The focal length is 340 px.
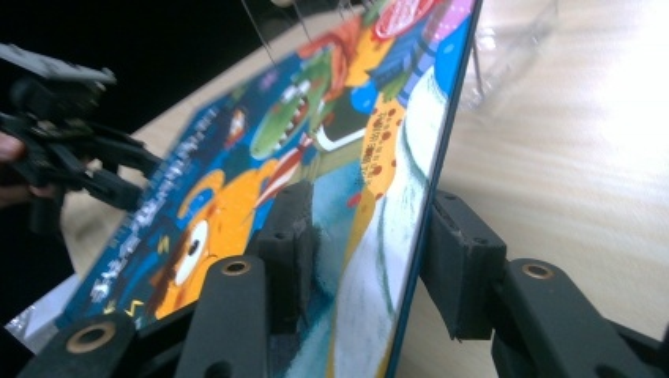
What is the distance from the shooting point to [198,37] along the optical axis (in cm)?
128.2

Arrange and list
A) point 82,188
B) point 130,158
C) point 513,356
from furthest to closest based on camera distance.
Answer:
point 130,158
point 82,188
point 513,356

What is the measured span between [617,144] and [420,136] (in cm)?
16.3

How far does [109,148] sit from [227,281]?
12.82 inches

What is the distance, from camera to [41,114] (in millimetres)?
286

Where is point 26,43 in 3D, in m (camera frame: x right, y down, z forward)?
(-0.896, -0.425, 0.994)

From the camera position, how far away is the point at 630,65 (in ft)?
0.76

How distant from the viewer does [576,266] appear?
0.487 ft

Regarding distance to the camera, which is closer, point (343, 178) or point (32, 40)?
point (343, 178)

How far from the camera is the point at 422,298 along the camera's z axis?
16.5cm

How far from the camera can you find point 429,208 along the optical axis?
3.25 inches

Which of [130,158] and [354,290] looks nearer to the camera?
[354,290]

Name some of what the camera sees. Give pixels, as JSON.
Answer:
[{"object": "cover", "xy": [261, 158]}]

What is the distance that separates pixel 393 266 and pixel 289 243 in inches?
0.97

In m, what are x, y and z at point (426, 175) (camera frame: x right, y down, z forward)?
(0.023, -0.003, 0.085)

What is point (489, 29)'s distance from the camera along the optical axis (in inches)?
13.91

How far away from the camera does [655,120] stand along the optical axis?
0.623 feet

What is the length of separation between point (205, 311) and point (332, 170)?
0.07 metres
